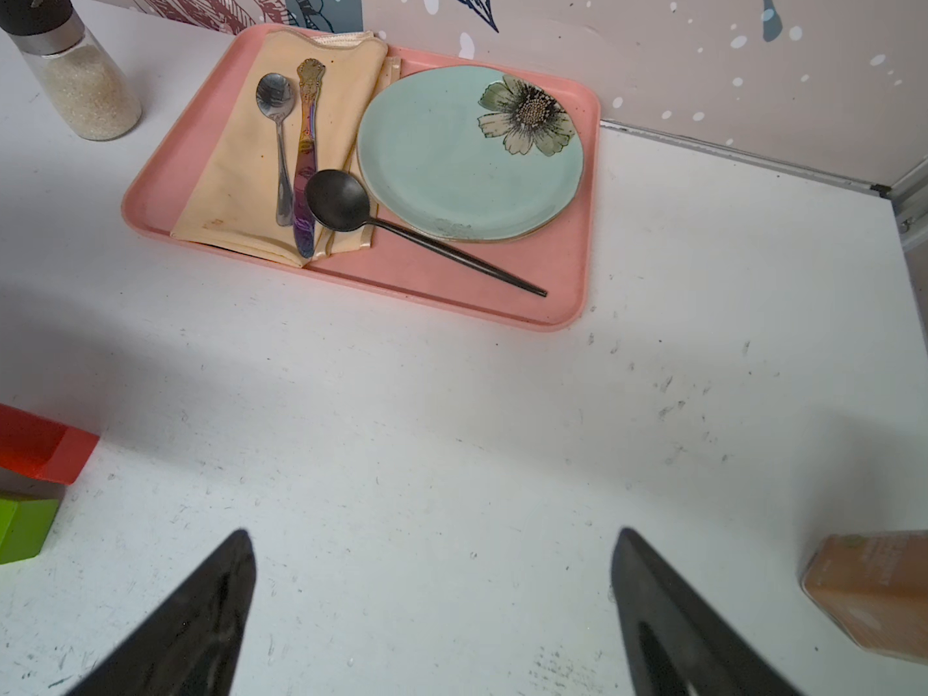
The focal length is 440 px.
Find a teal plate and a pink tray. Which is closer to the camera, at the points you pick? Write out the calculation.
Teal plate: at (461, 131), depth ≈ 41.0 cm
Pink tray: at (396, 269), depth ≈ 35.0 cm
Comparison: 35.0 < 41.0
Closer: pink tray
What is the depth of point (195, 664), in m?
0.07
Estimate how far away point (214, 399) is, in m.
0.30
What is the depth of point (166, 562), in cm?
25.7
